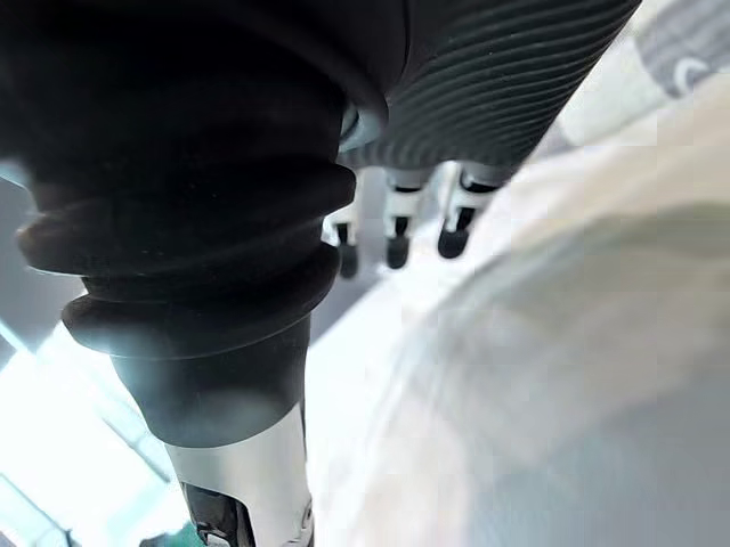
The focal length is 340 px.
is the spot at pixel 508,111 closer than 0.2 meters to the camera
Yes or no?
yes
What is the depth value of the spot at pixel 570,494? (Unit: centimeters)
about 9.8 centimeters
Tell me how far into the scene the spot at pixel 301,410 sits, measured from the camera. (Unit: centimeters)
about 8.2 centimeters
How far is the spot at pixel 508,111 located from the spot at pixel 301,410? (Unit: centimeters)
about 8.5 centimeters
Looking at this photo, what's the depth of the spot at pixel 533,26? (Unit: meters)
about 0.061 meters
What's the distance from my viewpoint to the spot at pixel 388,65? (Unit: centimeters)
about 5.8 centimeters
